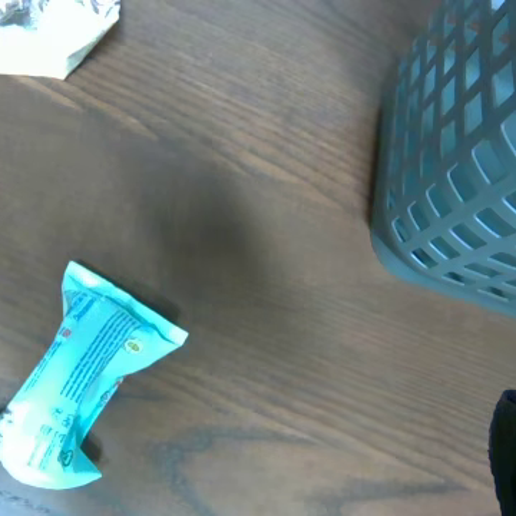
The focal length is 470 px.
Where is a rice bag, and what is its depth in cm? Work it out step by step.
Position in the image: (115, 336)
Endpoints: (17, 477), (130, 296)
Apparent span = √((130 − 17)² + (477 − 296)²) = 213 px
True span ≈ 11.2 cm
Depth = focal length × true span / apparent span = 470 × 11.2 / 213 = 24.7 cm
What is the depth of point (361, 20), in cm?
47.3
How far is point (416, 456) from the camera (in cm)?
31.9
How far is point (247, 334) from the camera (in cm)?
32.1
